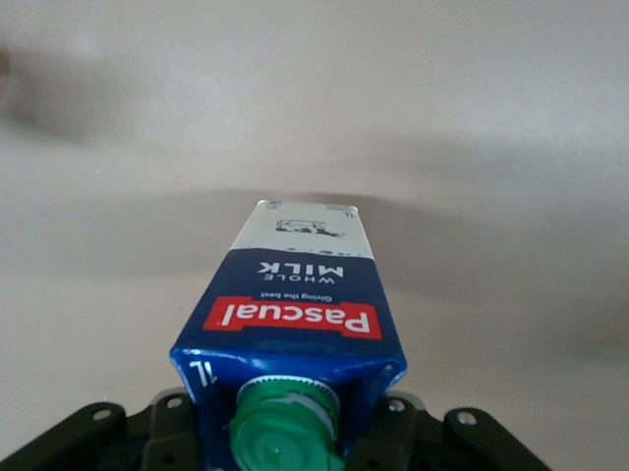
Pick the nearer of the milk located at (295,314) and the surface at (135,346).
the milk located at (295,314)
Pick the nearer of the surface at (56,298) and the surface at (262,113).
the surface at (262,113)
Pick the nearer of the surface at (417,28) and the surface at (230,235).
the surface at (417,28)
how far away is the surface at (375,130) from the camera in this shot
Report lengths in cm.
35.8 cm
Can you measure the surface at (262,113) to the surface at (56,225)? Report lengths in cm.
24.1 cm
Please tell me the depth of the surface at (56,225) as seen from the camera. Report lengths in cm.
38.5 cm
